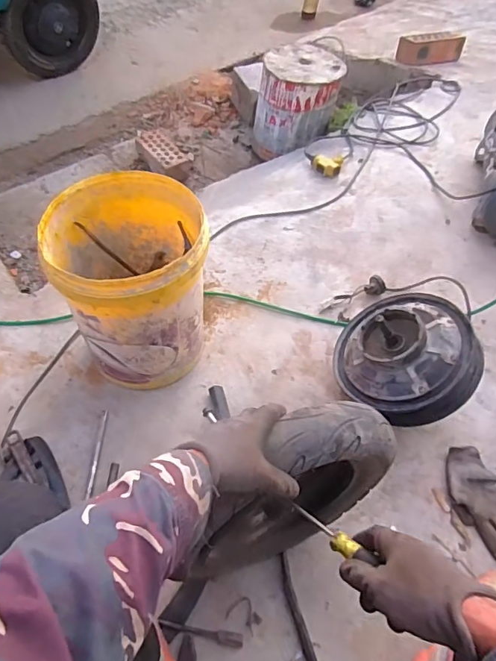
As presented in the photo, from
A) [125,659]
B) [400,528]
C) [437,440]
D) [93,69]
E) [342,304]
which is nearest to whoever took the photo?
[125,659]

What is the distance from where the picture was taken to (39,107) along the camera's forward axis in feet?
6.30

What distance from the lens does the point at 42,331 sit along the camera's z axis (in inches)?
44.72

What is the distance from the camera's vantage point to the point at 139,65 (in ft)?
7.03

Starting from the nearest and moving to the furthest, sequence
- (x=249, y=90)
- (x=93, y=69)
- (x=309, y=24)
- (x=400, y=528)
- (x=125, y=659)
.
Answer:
(x=125, y=659) → (x=400, y=528) → (x=249, y=90) → (x=93, y=69) → (x=309, y=24)

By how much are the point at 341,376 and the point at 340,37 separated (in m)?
1.78

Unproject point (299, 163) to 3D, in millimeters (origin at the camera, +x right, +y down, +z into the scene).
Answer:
(152, -527, 1584)

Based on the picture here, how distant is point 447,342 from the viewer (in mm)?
954

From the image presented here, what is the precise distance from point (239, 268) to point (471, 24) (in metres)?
1.80

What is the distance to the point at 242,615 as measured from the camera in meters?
0.82

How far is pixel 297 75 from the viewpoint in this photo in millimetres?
1636

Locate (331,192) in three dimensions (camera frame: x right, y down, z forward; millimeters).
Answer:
(232, -402, 1467)

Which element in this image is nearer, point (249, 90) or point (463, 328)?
point (463, 328)

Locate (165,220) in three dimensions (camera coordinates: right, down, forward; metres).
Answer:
(-0.173, -0.225, 0.985)

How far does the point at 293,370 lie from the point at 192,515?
0.66 meters

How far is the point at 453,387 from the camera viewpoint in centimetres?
93.0

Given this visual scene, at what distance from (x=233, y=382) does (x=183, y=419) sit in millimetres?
141

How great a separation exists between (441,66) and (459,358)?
1504mm

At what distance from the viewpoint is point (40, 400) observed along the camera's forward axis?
1.01 metres

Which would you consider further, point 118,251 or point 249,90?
point 249,90

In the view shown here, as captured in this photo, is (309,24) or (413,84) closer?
(413,84)

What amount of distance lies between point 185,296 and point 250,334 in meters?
0.30

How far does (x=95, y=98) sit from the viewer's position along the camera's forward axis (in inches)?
79.64
